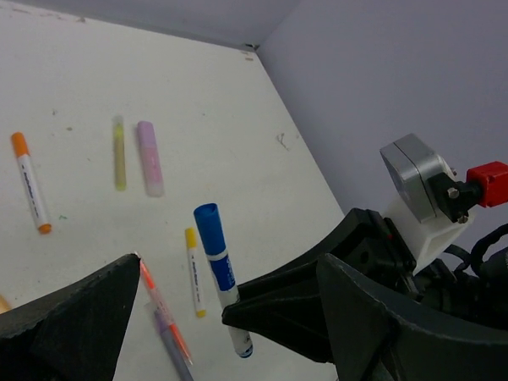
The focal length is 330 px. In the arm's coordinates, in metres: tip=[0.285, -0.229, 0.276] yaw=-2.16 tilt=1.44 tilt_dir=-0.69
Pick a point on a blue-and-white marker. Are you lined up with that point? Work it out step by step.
Blue-and-white marker: at (206, 213)
Spot straight below the gripper: (79, 345)
Gap right in the picture ≈ 0.007 m
Gap up in the picture ≈ 0.045 m
Picture right, in the arm's axes = (cos(yaw), sin(yaw)) = (cos(-2.16), sin(-2.16)) = (-0.556, -0.831)
Picture up, in the arm's axes = (-sin(yaw), cos(yaw)) = (0.831, -0.556)
Move = gap right × picture right + gap up × picture up = 0.007 × (-0.556, -0.831) + 0.045 × (0.831, -0.556) = (0.034, -0.031) m
New position = tip + move = (0.285, -0.229) + (0.034, -0.031) = (0.319, -0.260) m
Distance to move = √(0.034² + (-0.031)²) = 0.046 m
Lined up (within 0.02 m)? 0.046 ≥ 0.02, so no
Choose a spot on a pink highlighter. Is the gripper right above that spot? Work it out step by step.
Pink highlighter: at (146, 133)
Spot straight below the gripper: (79, 345)
Gap right in the picture ≈ 0.016 m
Gap up in the picture ≈ 0.292 m
Picture right, in the arm's axes = (cos(yaw), sin(yaw)) = (cos(-2.16), sin(-2.16)) = (-0.556, -0.831)
Picture up, in the arm's axes = (-sin(yaw), cos(yaw)) = (0.831, -0.556)
Move = gap right × picture right + gap up × picture up = 0.016 × (-0.556, -0.831) + 0.292 × (0.831, -0.556) = (0.234, -0.176) m
New position = tip + move = (0.285, -0.229) + (0.234, -0.176) = (0.519, -0.405) m
Distance to move = √(0.234² + (-0.176)²) = 0.293 m
Lined up (within 0.02 m)? 0.293 ≥ 0.02, so no
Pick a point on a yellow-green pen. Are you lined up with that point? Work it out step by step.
Yellow-green pen: at (118, 122)
Spot straight below the gripper: (79, 345)
Gap right in the picture ≈ -0.022 m, ignoring height (the point only appears right of the landing spot because of the viewpoint)
Gap up in the picture ≈ 0.301 m
Picture right, in the arm's axes = (cos(yaw), sin(yaw)) = (cos(-2.16), sin(-2.16)) = (-0.556, -0.831)
Picture up, in the arm's axes = (-sin(yaw), cos(yaw)) = (0.831, -0.556)
Move = gap right × picture right + gap up × picture up = -0.022 × (-0.556, -0.831) + 0.301 × (0.831, -0.556) = (0.262, -0.149) m
New position = tip + move = (0.285, -0.229) + (0.262, -0.149) = (0.547, -0.378) m
Distance to move = √(0.262² + (-0.149)²) = 0.301 m
Lined up (within 0.02 m)? 0.301 ≥ 0.02, so no
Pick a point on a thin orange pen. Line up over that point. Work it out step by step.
Thin orange pen: at (150, 285)
Spot straight below the gripper: (79, 345)
Gap right in the picture ≈ 0.063 m
Gap up in the picture ≈ 0.075 m
Picture right, in the arm's axes = (cos(yaw), sin(yaw)) = (cos(-2.16), sin(-2.16)) = (-0.556, -0.831)
Picture up, in the arm's axes = (-sin(yaw), cos(yaw)) = (0.831, -0.556)
Move = gap right × picture right + gap up × picture up = 0.063 × (-0.556, -0.831) + 0.075 × (0.831, -0.556) = (0.027, -0.094) m
New position = tip + move = (0.285, -0.229) + (0.027, -0.094) = (0.312, -0.323) m
Distance to move = √(0.027² + (-0.094)²) = 0.098 m
Lined up before the move (within 0.02 m)? 0.098 ≥ 0.02, so no
